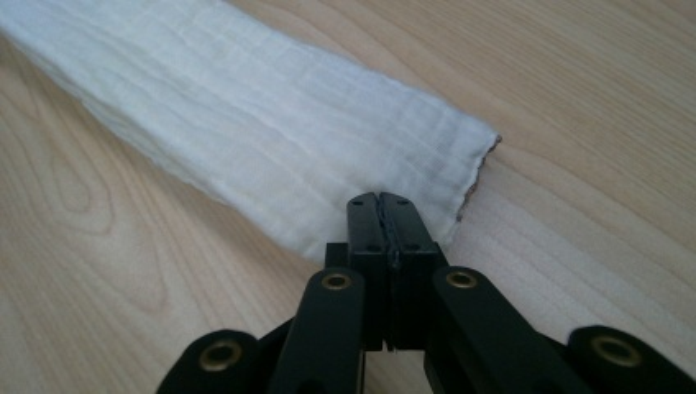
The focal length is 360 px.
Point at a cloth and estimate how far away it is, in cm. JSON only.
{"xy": [247, 123], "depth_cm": 11.7}
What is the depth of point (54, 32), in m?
0.145
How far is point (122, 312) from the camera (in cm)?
11.2
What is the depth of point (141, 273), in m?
0.117
